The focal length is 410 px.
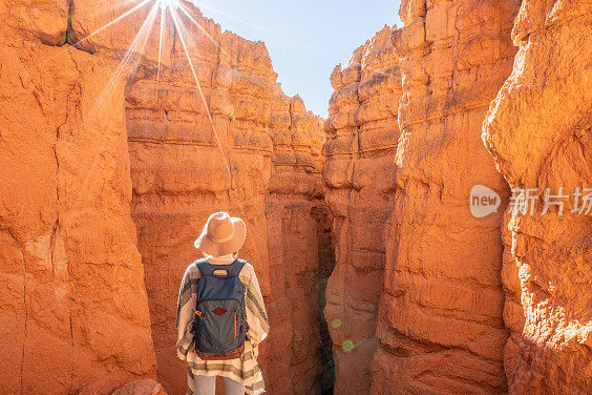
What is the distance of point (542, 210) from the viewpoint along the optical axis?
4.82 metres

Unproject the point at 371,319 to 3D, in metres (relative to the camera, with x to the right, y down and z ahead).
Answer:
(1.91, 3.13, 10.43)

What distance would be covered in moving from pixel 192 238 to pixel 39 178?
5.05 meters

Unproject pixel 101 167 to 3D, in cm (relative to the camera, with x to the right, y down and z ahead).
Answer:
(-231, -35, 472)

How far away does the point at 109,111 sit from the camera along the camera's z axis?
4.82 m

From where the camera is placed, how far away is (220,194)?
10.0 meters

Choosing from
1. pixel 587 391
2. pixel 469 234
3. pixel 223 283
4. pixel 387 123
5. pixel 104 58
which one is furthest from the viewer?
pixel 387 123

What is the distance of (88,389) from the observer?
14.0 ft

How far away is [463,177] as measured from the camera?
22.0ft

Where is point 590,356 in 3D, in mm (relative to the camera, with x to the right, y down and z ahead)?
(2880, 1561, 4067)

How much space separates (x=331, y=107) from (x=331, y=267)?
259 inches

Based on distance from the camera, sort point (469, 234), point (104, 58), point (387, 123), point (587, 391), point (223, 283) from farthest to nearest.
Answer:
point (387, 123), point (469, 234), point (104, 58), point (587, 391), point (223, 283)

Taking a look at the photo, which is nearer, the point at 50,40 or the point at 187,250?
the point at 50,40

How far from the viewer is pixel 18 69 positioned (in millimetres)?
3982

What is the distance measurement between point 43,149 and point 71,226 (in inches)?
34.0

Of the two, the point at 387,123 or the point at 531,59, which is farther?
the point at 387,123

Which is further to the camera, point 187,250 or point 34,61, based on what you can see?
point 187,250

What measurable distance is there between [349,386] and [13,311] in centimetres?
840

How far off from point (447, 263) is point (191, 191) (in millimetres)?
5723

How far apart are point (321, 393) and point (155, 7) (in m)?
13.3

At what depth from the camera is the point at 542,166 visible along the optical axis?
4.75 m

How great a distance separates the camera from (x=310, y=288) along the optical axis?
49.1ft

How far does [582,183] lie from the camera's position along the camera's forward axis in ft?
14.3
